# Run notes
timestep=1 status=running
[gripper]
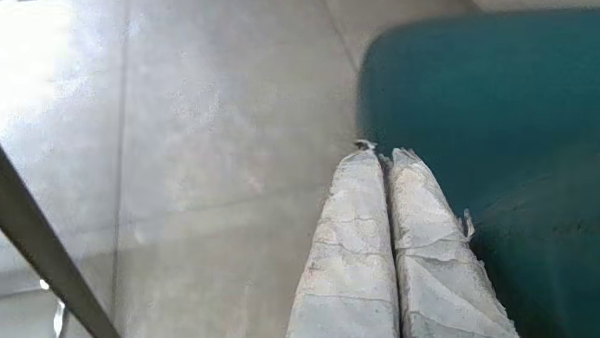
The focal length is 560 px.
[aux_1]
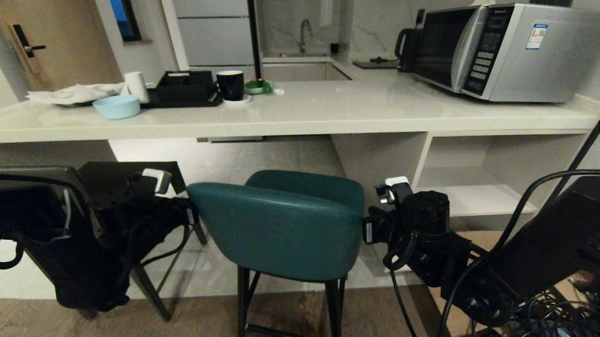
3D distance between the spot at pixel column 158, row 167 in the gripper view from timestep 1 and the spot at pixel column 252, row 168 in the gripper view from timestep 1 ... 0.7 ft.
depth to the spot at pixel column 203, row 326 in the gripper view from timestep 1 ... 3.2 ft.
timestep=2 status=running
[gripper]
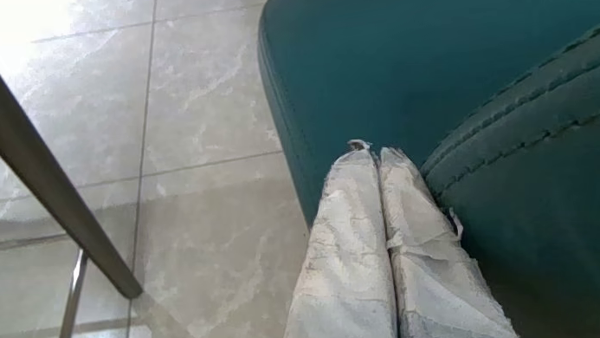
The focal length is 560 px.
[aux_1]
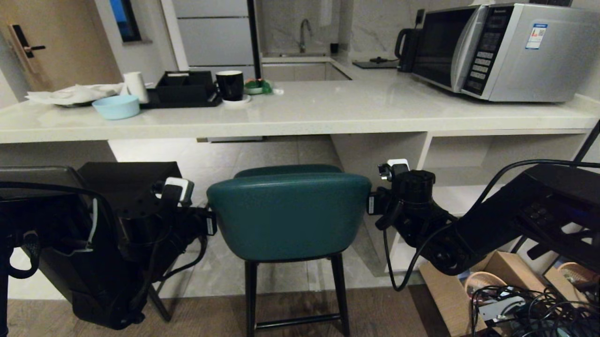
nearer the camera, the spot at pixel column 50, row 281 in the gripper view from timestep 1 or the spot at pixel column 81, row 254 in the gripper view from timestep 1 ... The spot at pixel column 50, row 281 in the gripper view from timestep 1.
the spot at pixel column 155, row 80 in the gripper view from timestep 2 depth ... 4.7 ft.
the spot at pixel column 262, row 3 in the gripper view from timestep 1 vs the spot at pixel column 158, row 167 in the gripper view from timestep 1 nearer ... The spot at pixel column 158, row 167 in the gripper view from timestep 1.
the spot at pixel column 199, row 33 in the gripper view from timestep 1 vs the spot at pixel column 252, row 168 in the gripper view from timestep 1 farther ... The spot at pixel column 199, row 33 in the gripper view from timestep 1.
